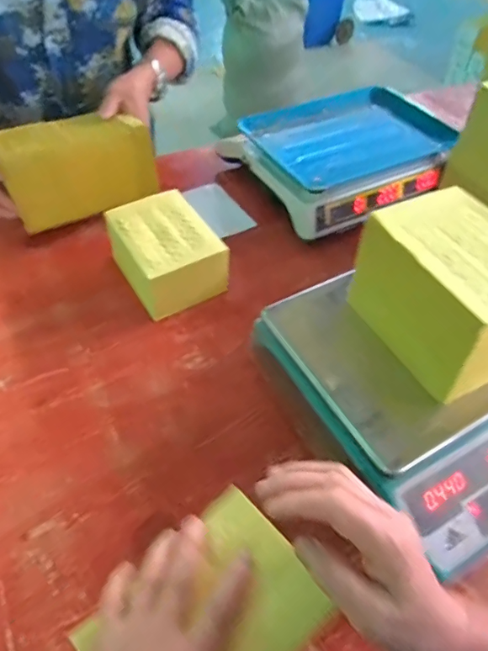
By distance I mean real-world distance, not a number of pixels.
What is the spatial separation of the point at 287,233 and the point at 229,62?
1.778 metres

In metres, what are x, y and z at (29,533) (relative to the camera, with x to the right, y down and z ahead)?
(-0.218, 0.212, 0.478)

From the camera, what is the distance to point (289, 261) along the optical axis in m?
0.755

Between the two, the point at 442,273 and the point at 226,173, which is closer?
the point at 442,273

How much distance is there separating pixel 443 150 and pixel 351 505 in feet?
2.234

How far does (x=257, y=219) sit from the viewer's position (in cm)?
82.5

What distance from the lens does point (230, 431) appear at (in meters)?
0.552

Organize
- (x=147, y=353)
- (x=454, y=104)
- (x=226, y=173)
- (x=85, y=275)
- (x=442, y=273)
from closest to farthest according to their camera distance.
(x=442, y=273) → (x=147, y=353) → (x=85, y=275) → (x=226, y=173) → (x=454, y=104)

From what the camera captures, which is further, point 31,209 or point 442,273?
point 31,209

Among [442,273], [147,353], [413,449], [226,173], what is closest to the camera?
[442,273]

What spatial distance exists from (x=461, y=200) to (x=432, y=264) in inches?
4.31

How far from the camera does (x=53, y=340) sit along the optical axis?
63.2 cm

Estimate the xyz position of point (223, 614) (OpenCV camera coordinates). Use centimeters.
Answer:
(-1.4, 20.3, 32.9)

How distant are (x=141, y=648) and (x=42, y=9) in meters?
0.905

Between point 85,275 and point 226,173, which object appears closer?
point 85,275

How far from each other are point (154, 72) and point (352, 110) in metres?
0.351

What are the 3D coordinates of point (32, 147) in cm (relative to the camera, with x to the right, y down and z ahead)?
(-29.8, -25.0, 66.0)

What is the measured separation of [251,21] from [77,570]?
2.195 m

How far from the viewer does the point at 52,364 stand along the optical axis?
60.3 cm

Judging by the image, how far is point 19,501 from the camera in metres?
0.496

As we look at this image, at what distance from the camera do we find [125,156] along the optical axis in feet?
2.373

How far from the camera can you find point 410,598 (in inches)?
10.86

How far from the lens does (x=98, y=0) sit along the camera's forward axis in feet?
2.587
